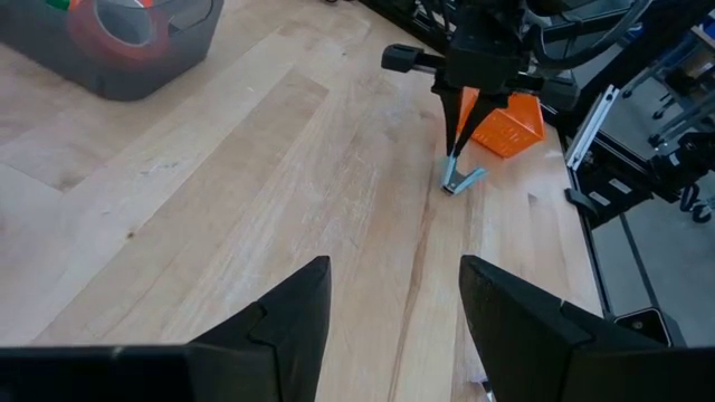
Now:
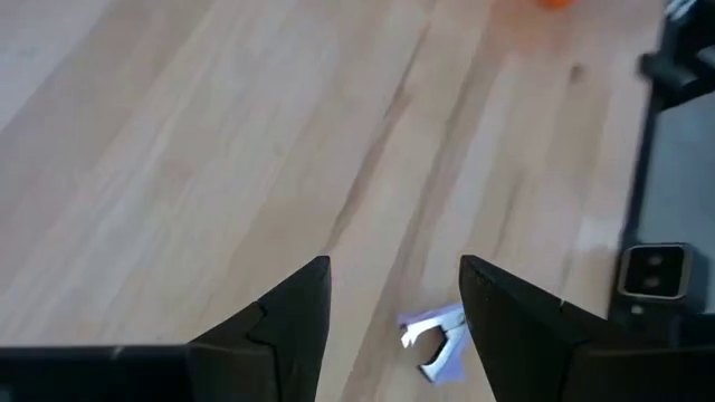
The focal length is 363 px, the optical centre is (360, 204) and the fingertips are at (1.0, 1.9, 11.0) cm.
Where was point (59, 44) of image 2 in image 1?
[192, 162]
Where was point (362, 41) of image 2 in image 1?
[395, 173]
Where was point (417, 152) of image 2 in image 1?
[449, 250]
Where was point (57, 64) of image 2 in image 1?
[190, 175]
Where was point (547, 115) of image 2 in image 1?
[524, 227]
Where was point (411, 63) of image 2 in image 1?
[429, 188]
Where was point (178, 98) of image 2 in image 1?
[277, 204]
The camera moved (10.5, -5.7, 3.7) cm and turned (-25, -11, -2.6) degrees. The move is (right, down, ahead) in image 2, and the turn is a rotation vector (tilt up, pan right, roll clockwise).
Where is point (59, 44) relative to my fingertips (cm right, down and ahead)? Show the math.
Match in image 1: (192, 162)
Lens distortion: small
With the camera's turn undone = (192, 162) rotated by (25, 11, 2.6) degrees = (258, -17)
Parallax in x = 258 - 59 = 199 px
Pixels from centre = 258 - 360 = -102 px
Depth = (focal length * move right - pixels from centre * move ahead) / parallax = (363 * 10.5 - (-102) * 3.7) / 199 = (3811.5 - (-377.4)) / 199 = 4188.9 / 199 = 21.0 cm
Right of the camera ≈ -17.6 cm
Down from the camera ≈ -9.5 cm
Offset = (right, down, depth) - fingertips = (-17.6, -9.5, 21.0) - (1.0, 1.9, 11.0) = (-18.6, -11.4, 10.0) cm
Is that point where the fingertips would close? no
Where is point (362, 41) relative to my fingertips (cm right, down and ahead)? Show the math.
Match in image 1: (395, 173)
Lens distortion: small
With the camera's turn undone = (395, 173) rotated by (25, 11, 2.6) degrees = (486, -7)
Parallax in x = 486 - 362 = 124 px
Pixels from centre = 486 - 360 = 126 px
Depth = (focal length * move right - pixels from centre * move ahead) / parallax = (363 * 10.5 - 126 * 3.7) / 124 = (3811.5 - 466.2) / 124 = 3345.3 / 124 = 27.0 cm
Right of the camera = (x - centre x) * depth / focal length = (362 - 360) * 27.0 / 363 = 0.1 cm
Down from the camera = (y - centre y) * depth / focal length = (41 - 204) * 27.0 / 363 = -12.1 cm
Offset = (right, down, depth) - fingertips = (0.1, -12.1, 27.0) - (1.0, 1.9, 11.0) = (-0.9, -14.0, 16.0) cm
Is that point where the fingertips would close? no
